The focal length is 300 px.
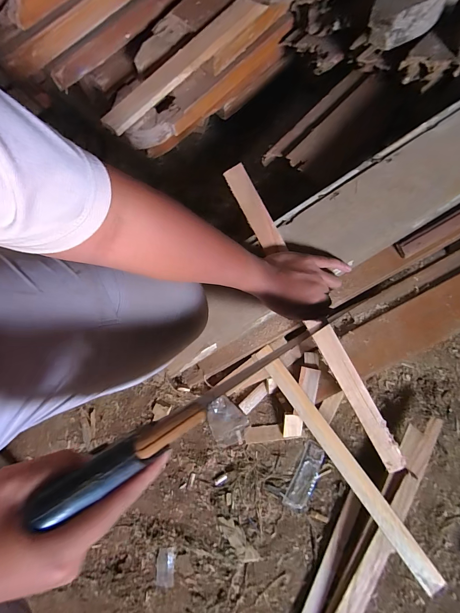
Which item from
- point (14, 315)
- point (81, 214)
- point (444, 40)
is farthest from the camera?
point (444, 40)

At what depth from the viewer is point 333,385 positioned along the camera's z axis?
1.928 ft

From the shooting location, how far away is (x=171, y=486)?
0.607 m

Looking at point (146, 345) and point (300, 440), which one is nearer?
point (146, 345)

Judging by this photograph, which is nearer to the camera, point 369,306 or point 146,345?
point 146,345

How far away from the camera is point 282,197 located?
2.463ft

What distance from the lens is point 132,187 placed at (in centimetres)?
28.3

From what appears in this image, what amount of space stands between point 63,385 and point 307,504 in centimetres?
52.3

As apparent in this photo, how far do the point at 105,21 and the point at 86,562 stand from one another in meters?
0.994

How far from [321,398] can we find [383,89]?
568 mm

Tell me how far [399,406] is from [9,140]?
737mm

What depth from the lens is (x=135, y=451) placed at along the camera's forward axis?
0.240 metres

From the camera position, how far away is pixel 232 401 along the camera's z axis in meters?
0.633

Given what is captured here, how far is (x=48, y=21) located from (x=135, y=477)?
67.0 centimetres

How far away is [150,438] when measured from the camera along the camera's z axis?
0.251 meters

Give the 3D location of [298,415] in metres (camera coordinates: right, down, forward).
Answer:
(0.134, 0.212, 0.584)

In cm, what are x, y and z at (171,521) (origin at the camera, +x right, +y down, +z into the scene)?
(-11.5, 42.7, 59.6)

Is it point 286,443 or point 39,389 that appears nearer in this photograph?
point 39,389

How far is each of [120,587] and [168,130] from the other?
891 mm

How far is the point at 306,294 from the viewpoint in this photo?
0.450 meters

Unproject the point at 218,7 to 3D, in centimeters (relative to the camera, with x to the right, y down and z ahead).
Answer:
(-2.1, -54.5, 54.6)

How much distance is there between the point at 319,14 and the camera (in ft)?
1.751

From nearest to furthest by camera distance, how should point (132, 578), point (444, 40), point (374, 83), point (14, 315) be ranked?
point (14, 315) < point (444, 40) < point (374, 83) < point (132, 578)
